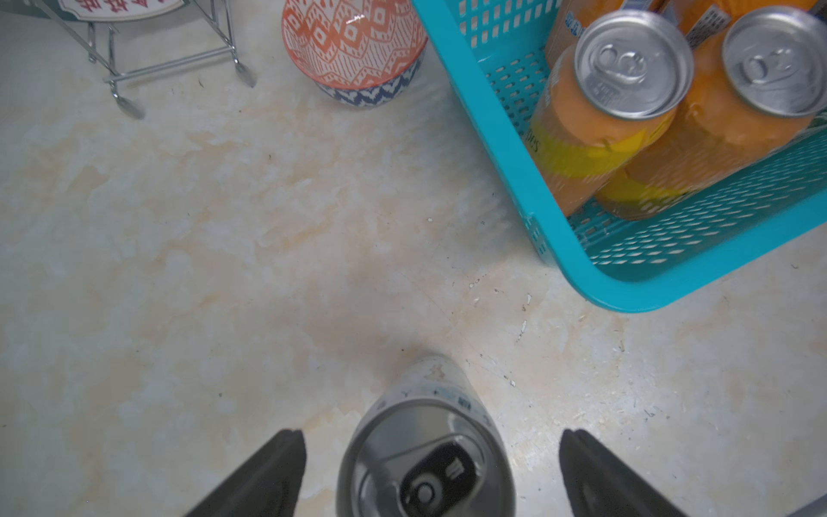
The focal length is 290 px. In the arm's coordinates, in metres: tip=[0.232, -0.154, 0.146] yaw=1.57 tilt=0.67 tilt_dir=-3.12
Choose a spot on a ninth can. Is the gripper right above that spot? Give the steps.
Ninth can: pixel (425, 447)
Spot straight below the gripper: (422, 435)
Offset right in the image ≈ 0.001 m
Offset up in the image ≈ -0.002 m
Image right, in the arm's axes = (cos(yaw), sin(yaw)) = (cos(1.57), sin(1.57)) = (0.001, 1.000)
Image up, in the arm's axes = (-sin(yaw), cos(yaw)) = (-1.000, 0.001)
Move = offset right × image right + offset up × image up = 0.001 × (0.001, 1.000) + (-0.002) × (-1.000, 0.001) = (0.002, 0.001) m
Goal = tip + move = (0.232, -0.154) + (0.002, 0.001) = (0.234, -0.153) m
Length of the move = √(0.002² + 0.001²) = 0.002 m
Lined up (within 0.02 m)? 0.002 < 0.02, so yes
